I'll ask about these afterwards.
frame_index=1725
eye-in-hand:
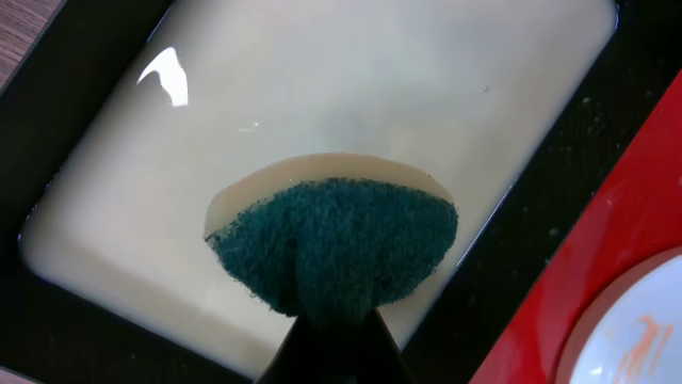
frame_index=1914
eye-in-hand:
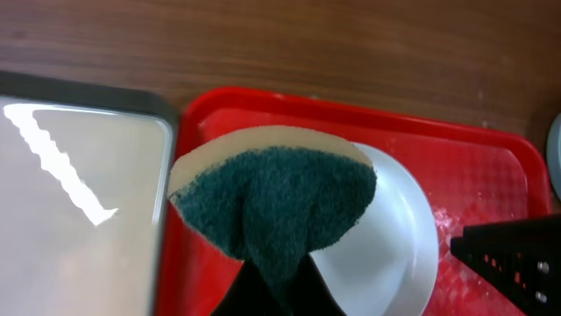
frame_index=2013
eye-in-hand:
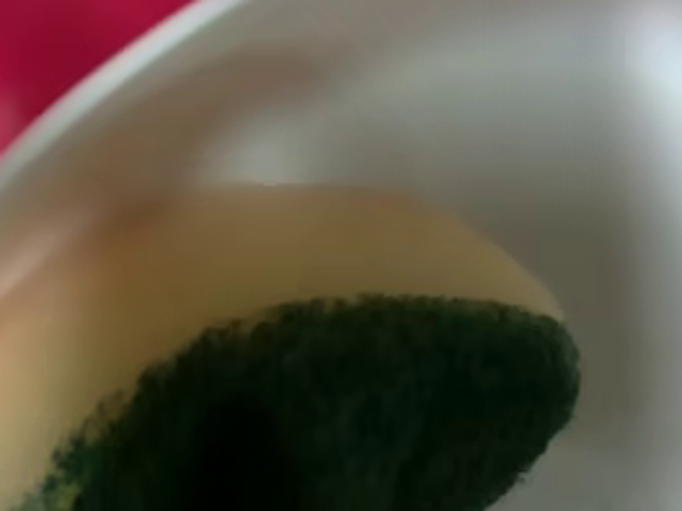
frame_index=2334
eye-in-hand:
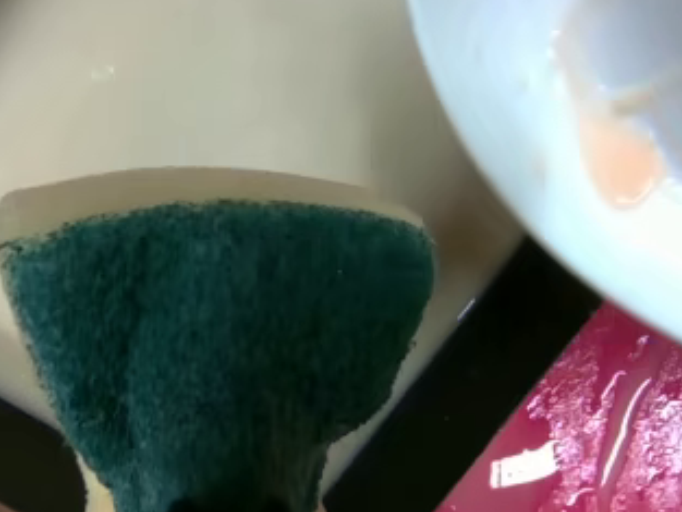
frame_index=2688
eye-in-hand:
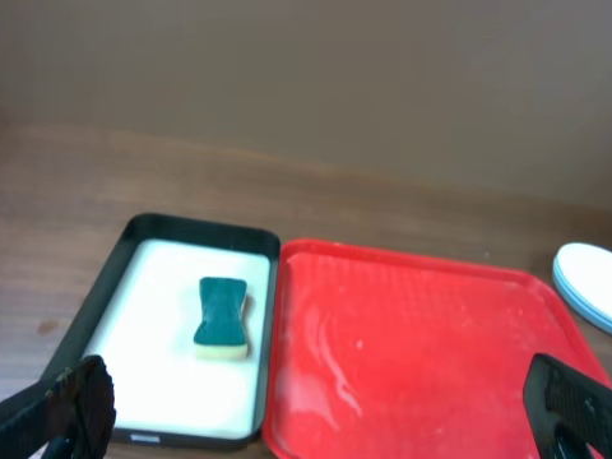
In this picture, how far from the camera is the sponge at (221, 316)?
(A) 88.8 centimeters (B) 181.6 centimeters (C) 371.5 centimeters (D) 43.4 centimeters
(D) 43.4 centimeters
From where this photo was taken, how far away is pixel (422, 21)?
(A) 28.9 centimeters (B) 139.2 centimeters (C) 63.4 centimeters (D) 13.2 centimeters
(C) 63.4 centimeters
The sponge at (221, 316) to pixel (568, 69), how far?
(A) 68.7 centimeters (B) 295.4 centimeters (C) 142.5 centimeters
(A) 68.7 centimeters
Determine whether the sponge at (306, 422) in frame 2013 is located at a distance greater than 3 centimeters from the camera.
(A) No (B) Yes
(B) Yes
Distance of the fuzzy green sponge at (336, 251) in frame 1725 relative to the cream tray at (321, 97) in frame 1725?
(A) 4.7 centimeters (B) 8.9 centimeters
(B) 8.9 centimeters
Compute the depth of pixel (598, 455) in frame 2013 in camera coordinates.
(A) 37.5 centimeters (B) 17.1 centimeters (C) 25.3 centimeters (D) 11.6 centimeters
(D) 11.6 centimeters
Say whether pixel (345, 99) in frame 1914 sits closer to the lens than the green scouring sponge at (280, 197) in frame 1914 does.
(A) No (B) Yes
(A) No
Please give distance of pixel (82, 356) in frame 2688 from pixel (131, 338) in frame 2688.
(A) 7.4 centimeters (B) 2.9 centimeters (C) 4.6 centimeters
(C) 4.6 centimeters
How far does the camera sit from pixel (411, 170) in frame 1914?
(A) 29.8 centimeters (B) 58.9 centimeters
(A) 29.8 centimeters
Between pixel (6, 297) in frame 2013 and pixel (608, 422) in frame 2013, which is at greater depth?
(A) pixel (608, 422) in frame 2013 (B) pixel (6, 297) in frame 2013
(A) pixel (608, 422) in frame 2013
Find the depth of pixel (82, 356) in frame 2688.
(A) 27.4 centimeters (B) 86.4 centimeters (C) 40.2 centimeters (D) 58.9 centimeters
(C) 40.2 centimeters
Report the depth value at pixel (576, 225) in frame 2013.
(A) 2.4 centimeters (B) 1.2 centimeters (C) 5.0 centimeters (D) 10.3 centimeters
(D) 10.3 centimeters
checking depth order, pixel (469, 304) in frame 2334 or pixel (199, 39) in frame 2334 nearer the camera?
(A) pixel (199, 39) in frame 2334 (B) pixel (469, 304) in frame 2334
(A) pixel (199, 39) in frame 2334
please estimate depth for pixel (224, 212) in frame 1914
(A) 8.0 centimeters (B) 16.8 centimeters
(A) 8.0 centimeters
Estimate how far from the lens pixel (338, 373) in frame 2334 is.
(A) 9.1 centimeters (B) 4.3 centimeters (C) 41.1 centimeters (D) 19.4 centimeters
(A) 9.1 centimeters
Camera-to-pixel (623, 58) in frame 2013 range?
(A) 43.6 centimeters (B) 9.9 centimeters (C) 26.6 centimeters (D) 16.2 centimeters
(B) 9.9 centimeters
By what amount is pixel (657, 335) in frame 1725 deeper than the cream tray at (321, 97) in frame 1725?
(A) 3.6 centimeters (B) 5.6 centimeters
(B) 5.6 centimeters
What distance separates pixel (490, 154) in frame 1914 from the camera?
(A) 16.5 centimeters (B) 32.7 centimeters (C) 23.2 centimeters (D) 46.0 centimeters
(B) 32.7 centimeters
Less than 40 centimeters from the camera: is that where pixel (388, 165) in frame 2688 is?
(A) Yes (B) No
(B) No
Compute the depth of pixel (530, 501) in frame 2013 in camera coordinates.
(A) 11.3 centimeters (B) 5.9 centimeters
(A) 11.3 centimeters
